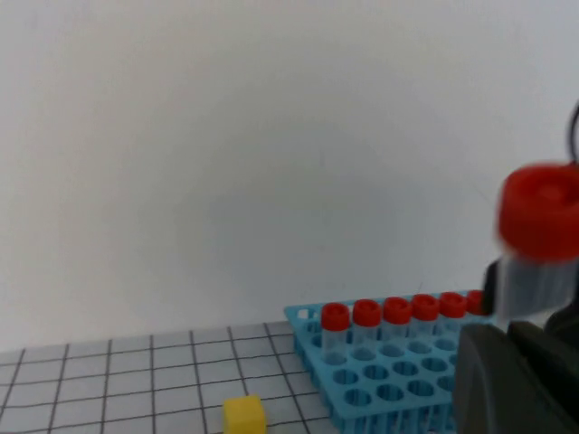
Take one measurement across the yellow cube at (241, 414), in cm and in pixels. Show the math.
Actual size ≈ 3.8 cm
Endpoints: (223, 414), (264, 414)
Size in pixels = 264 − 223 = 41 px
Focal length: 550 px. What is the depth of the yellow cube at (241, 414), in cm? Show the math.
Depth = focal length × actual size ÷ size in pixels = 550 × 3.8 ÷ 41 = 51.0 cm
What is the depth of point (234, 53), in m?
0.612
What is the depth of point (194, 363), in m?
0.661
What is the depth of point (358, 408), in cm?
50.5
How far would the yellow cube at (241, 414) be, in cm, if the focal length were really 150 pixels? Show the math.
Depth = focal length × actual size ÷ size in pixels = 150 × 3.8 ÷ 41 = 13.9 cm
